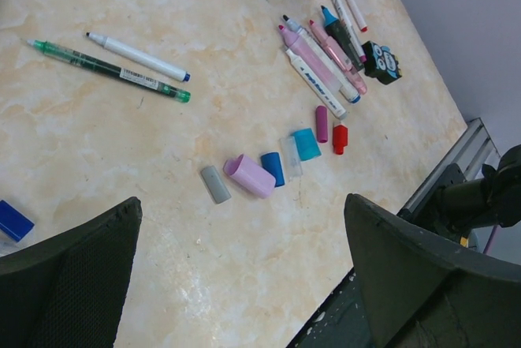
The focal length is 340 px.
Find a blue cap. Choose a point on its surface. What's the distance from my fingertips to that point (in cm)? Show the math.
Where the fingertips would meet: pixel (245, 203), depth ≈ 14.9 cm
Blue cap: pixel (305, 140), depth ≈ 34.8 cm
Forward = object depth − fingertip depth = 34.8 − 14.9 = 19.9 cm
Right of the fingertips ≈ 6.1 cm
Down from the fingertips ≈ -3.7 cm
Distance = √(forward² + right² + down²) = √(19.9² + 6.1² + (-3.7)²) = 21.1 cm
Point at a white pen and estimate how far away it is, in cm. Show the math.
Position in the image: (110, 43)
Edges: (86, 33), (188, 78)
Span in pixels = √((188 − 86)² + (78 − 33)²) = 111 px
Physical span ≈ 8.6 cm
Distance = focal length × physical span ÷ span in pixels = 340 × 8.6 ÷ 111 = 26.3 cm
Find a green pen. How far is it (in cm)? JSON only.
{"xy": [52, 50], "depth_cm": 23.8}
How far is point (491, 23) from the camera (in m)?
0.608
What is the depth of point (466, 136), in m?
0.622
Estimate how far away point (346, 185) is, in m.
0.384
